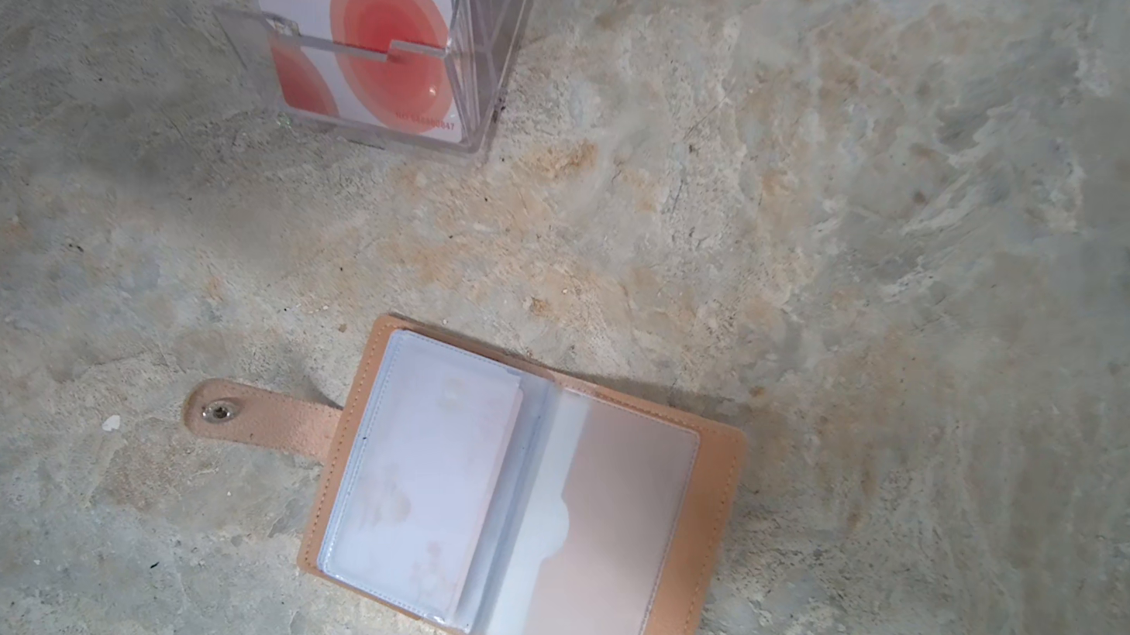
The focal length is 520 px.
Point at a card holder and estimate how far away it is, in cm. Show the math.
Pixel: (523, 505)
Edge pixels: (324, 468), (705, 594)
Span in pixels = sqrt((705 - 324)^2 + (594 - 468)^2) = 401 px
Physical span: about 16.3 cm
Distance from the camera = focal length * physical span / span in pixels = 520 * 16.3 / 401 = 21.1 cm
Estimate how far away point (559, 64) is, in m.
0.233
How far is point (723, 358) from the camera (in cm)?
20.9
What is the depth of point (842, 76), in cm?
21.6
